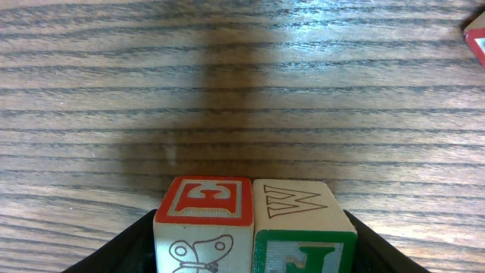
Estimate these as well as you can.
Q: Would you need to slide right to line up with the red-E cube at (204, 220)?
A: No.
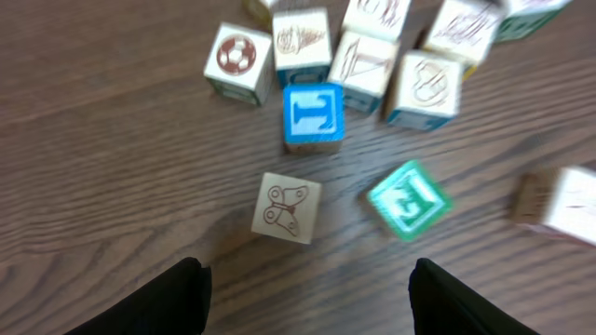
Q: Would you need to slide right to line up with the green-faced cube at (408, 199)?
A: Yes.
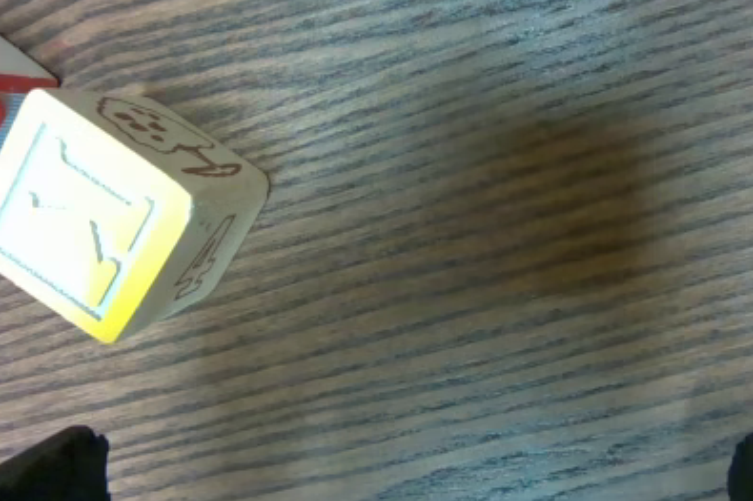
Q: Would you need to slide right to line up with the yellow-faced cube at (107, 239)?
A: No.
